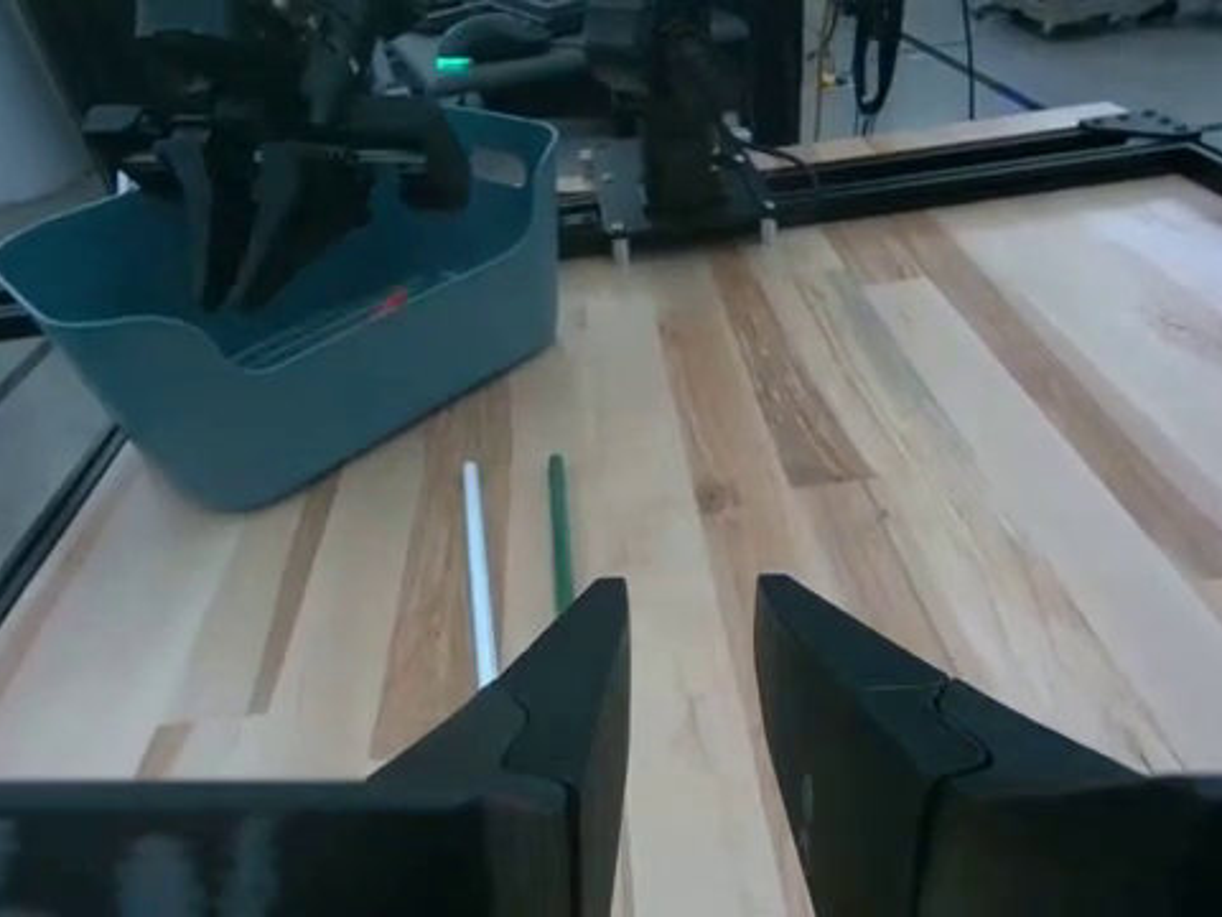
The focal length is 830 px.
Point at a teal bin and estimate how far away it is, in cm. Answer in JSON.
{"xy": [250, 396], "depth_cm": 37.0}
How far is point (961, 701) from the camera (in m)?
0.070
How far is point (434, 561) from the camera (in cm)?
37.2
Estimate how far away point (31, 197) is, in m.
3.339
